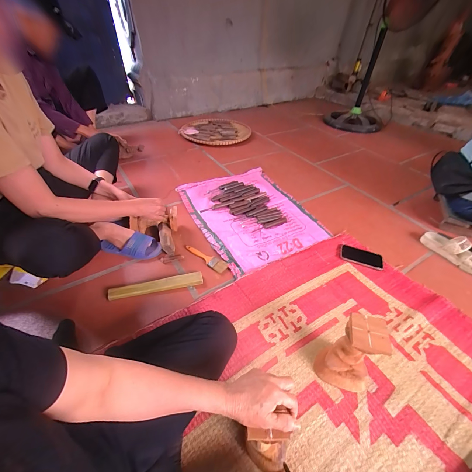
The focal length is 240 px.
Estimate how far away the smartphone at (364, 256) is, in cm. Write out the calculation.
Opposite edges: (339, 250), (383, 263)
Physical size parallel to the image plane ≈ 17.1 cm
Apparent size = √((383 − 339)² + (263 − 250)²) = 46 px
Depth = focal length × physical size / apparent size = 240 × 17.1 / 46 = 89.2 cm
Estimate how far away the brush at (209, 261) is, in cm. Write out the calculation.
Opposite edges: (186, 245), (224, 271)
Physical size parallel to the image plane ≈ 16.7 cm
Apparent size = √((224 − 186)² + (271 − 245)²) = 46 px
Depth = focal length × physical size / apparent size = 240 × 16.7 / 46 = 87.1 cm
